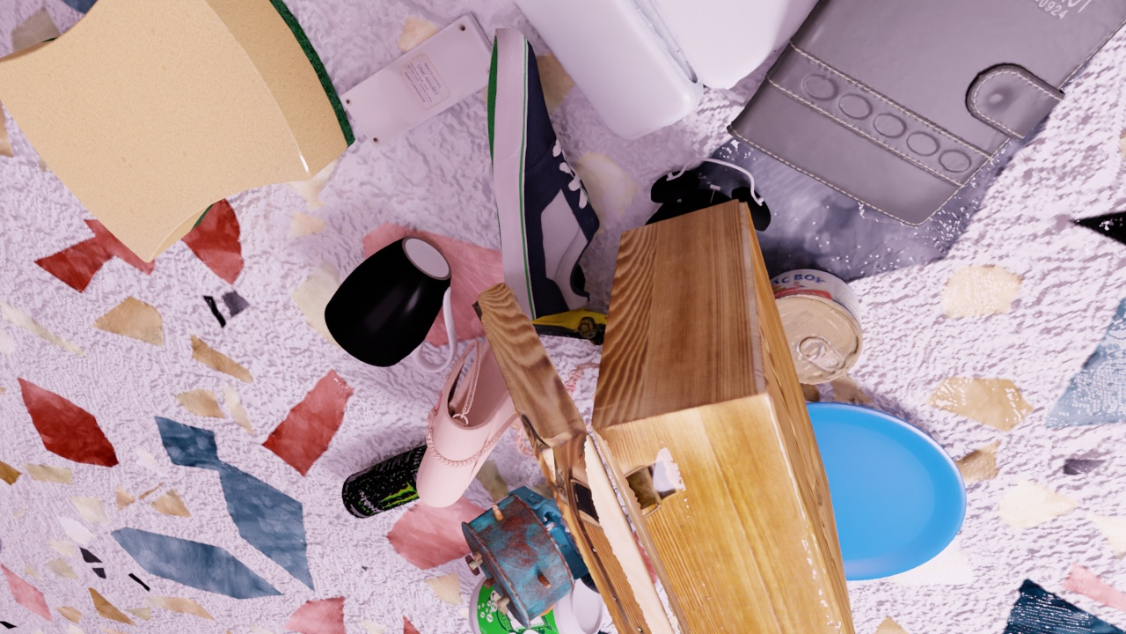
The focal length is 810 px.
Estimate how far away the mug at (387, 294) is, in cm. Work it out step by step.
Opposite edges: (433, 245), (350, 355)
True span ≈ 12.1 cm
Apparent span = √((433 - 350)² + (355 - 245)²) = 138 px
Distance = focal length · true span / apparent span = 810 · 12.1 / 138 = 71.0 cm
